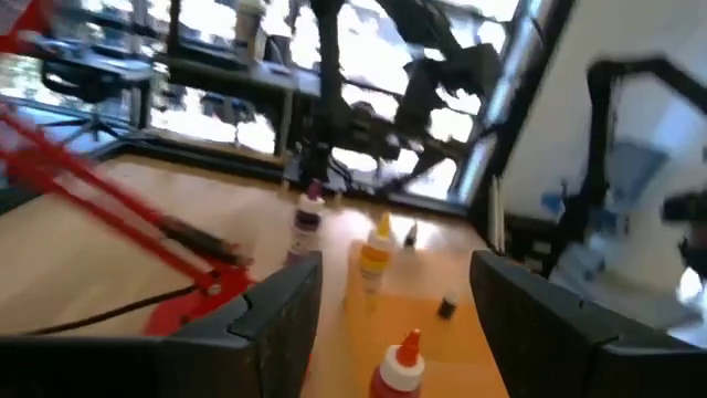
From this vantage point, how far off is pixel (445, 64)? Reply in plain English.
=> The range from the camera to pixel (445, 64) is 51.5 cm.
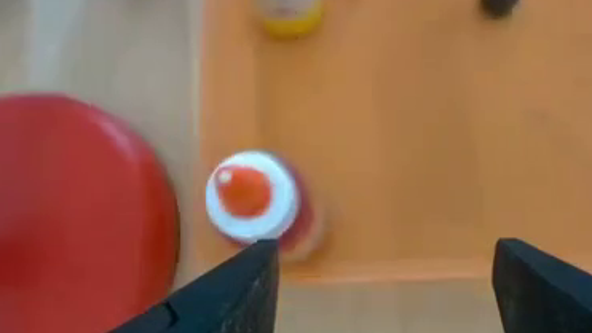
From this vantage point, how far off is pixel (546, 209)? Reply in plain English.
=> The range from the camera to pixel (546, 209) is 23.9 cm.
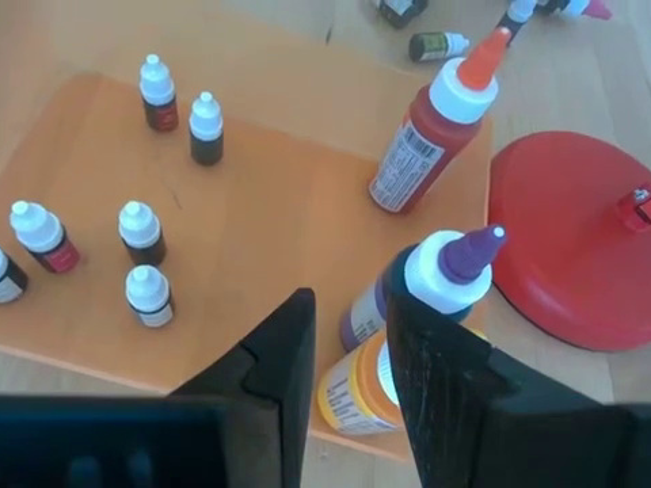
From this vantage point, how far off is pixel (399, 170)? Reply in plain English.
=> The range from the camera to pixel (399, 170) is 23.7 cm.
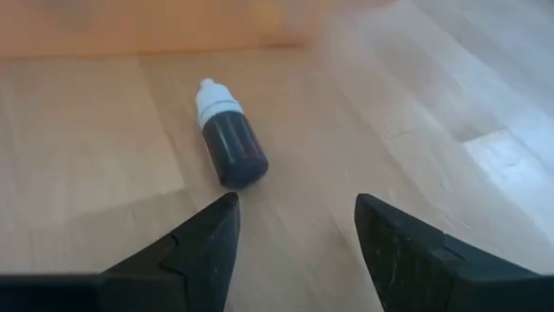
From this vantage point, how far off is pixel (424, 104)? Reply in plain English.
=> The range from the camera to pixel (424, 104) is 16.4 cm.
